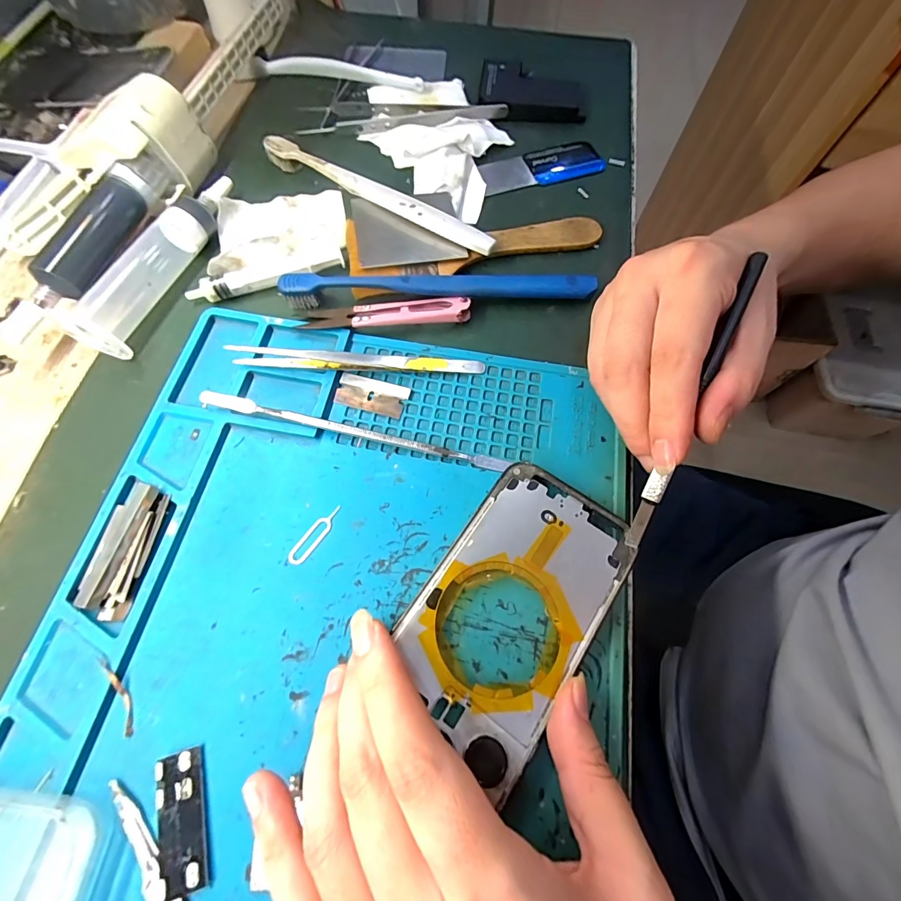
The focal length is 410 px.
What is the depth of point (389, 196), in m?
0.267
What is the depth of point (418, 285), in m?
0.237
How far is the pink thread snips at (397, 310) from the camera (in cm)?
24.0
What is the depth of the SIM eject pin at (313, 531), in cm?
19.6
